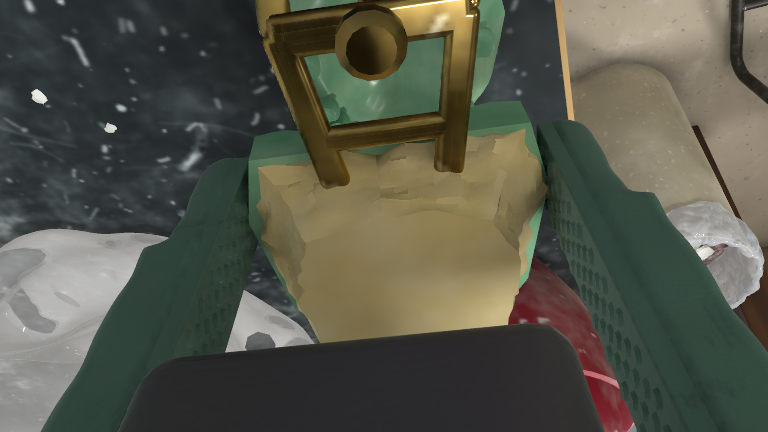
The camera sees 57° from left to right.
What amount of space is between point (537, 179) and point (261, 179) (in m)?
0.057

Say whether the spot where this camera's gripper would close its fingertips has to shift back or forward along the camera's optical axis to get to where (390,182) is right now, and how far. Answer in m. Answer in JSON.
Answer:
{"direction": "back", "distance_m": 0.029}

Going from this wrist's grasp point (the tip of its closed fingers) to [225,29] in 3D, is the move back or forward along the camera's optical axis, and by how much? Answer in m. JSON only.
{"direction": "forward", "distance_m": 0.052}

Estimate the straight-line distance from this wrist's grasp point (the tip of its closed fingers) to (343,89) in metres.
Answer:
0.050

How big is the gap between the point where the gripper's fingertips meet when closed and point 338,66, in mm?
50

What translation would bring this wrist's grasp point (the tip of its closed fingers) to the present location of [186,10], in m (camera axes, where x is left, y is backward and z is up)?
(0.062, -0.046, 0.051)

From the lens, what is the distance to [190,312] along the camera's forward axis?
11.4cm

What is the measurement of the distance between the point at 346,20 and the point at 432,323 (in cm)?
6.7

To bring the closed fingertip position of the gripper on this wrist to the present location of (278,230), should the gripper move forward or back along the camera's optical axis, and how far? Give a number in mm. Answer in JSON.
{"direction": "back", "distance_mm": 22}

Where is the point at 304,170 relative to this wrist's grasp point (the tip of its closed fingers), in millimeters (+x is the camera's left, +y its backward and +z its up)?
(19, 23, -1)

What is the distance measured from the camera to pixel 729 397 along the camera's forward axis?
8.3 centimetres

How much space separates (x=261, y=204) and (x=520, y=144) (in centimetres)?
5.5

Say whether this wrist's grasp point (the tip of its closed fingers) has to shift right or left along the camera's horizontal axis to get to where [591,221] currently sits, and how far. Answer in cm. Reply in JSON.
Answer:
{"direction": "right", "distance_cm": 3.3}

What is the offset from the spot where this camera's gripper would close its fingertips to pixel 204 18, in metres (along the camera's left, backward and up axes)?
(0.057, -0.049, 0.050)

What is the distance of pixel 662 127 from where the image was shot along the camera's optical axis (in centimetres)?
116.1

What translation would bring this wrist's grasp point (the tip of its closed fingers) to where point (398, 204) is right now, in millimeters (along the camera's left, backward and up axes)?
(0, 33, -8)

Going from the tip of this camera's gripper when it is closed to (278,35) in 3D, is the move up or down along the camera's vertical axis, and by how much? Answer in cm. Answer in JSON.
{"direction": "up", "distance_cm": 2.1}

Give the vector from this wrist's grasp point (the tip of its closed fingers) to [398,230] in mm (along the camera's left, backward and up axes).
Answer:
(0, 33, -13)

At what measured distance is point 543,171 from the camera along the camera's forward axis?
0.151m

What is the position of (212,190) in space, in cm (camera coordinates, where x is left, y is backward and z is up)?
(3.6, -15.1, 0.5)
